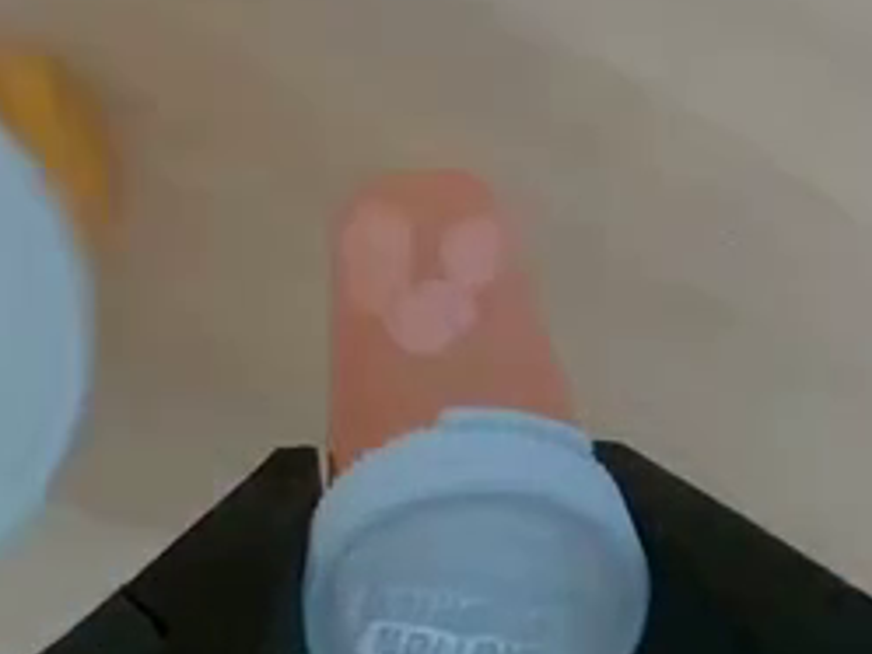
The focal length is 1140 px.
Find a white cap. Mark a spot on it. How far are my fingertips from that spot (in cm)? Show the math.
Where the fingertips would meet: pixel (441, 503), depth ~ 11.0 cm
White cap: pixel (478, 589), depth ~ 8.2 cm
Ahead = object depth - fingertip depth = 8.2 - 11.0 = -2.8 cm
Right of the fingertips ~ 0.0 cm
Down from the fingertips ~ 0.1 cm
Distance = sqrt(ahead**2 + right**2 + down**2) = sqrt((-2.8)**2 + 0.0**2 + 0.1**2) = 2.8 cm
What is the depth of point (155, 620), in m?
0.071
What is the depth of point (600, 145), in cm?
16.1
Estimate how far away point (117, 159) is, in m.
0.151
